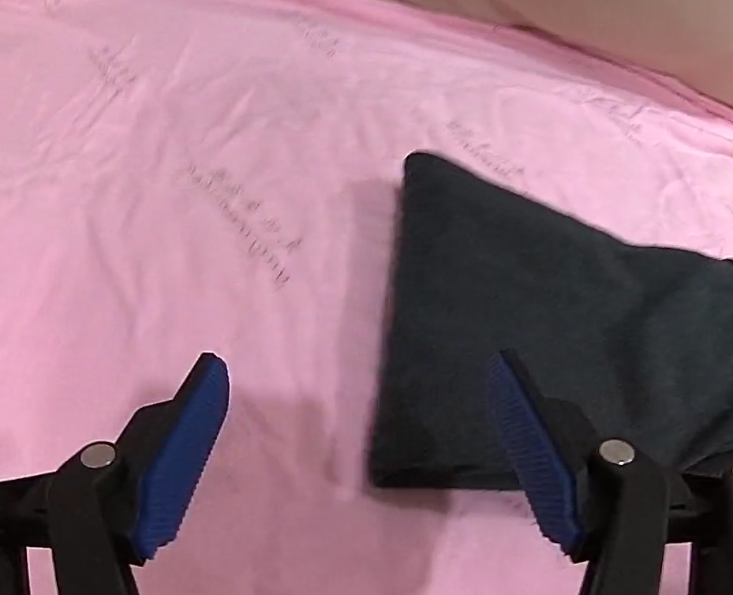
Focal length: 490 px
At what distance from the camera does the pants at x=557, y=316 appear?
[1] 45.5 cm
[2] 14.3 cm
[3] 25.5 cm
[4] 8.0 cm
3
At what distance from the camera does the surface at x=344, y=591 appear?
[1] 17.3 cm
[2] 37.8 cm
1
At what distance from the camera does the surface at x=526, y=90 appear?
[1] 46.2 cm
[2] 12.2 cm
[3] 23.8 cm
1
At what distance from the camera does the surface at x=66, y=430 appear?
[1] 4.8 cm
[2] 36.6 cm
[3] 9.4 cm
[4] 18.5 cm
4
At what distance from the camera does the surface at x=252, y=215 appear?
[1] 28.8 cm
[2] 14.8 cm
1
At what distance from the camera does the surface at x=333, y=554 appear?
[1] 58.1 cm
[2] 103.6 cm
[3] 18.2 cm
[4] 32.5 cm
3
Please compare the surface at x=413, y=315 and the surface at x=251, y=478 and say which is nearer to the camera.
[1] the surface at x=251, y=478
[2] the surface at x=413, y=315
1
